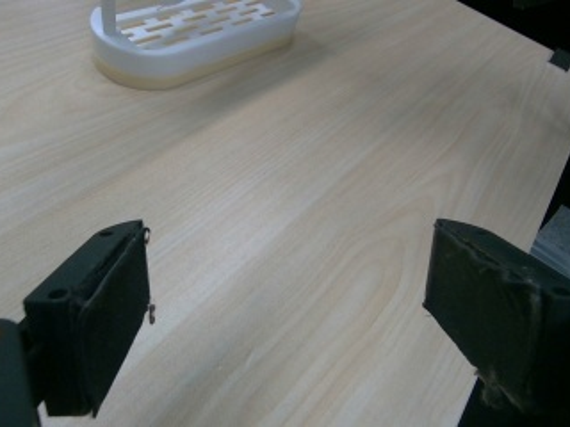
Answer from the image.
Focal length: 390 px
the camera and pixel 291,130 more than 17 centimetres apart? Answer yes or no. Yes.
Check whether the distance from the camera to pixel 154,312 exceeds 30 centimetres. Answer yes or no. No.
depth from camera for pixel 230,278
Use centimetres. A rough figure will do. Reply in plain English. It's about 17 centimetres away.
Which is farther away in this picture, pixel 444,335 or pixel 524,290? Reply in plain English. Pixel 444,335, I'd say.
